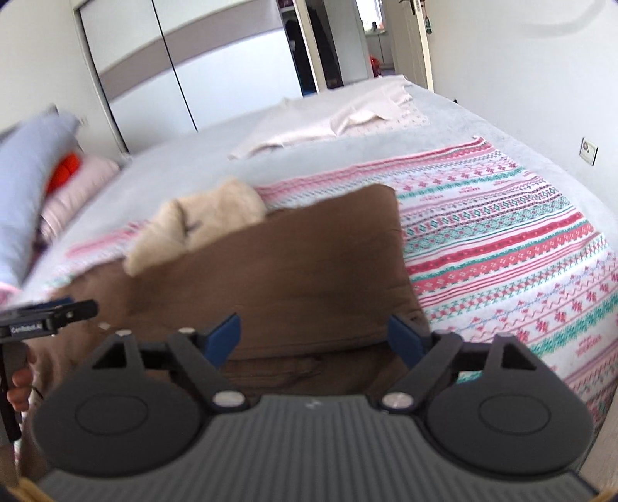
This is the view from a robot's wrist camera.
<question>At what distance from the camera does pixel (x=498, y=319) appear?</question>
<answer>23.5 centimeters</answer>
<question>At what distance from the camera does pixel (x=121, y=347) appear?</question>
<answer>7.4 centimeters</answer>
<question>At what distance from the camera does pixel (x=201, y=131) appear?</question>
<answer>128.1 centimeters</answer>
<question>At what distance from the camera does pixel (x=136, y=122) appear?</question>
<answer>190.2 centimeters</answer>
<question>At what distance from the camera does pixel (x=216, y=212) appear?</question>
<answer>43.3 centimeters</answer>
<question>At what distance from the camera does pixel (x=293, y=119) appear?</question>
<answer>92.1 centimeters</answer>
